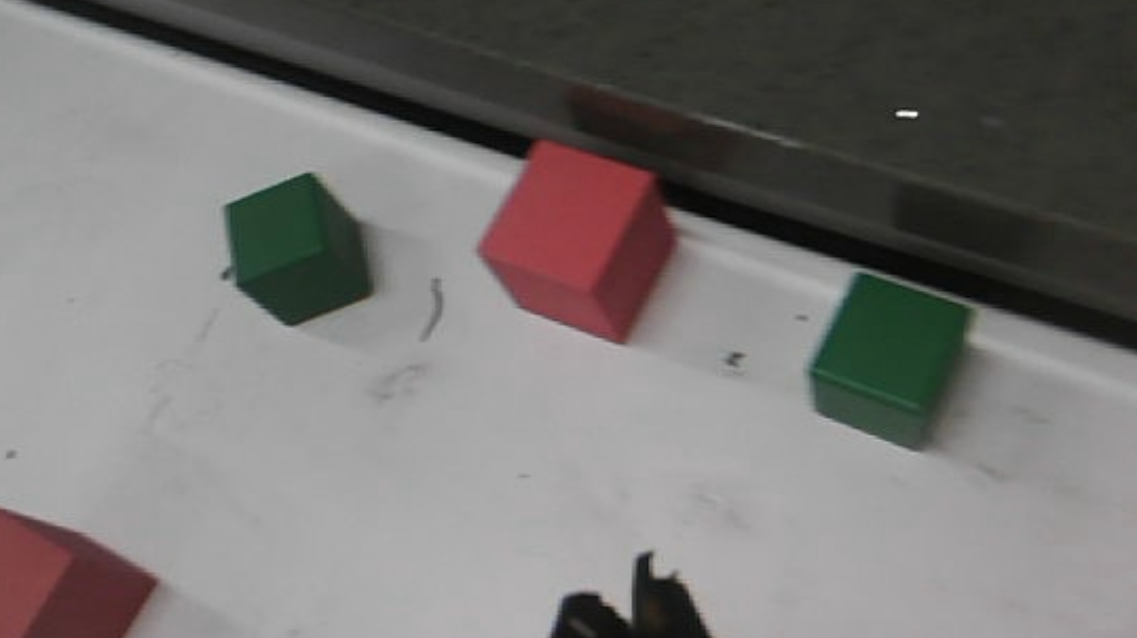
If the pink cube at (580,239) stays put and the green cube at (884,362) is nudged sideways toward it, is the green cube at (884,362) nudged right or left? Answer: left
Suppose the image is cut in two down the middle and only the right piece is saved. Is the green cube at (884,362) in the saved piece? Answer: yes
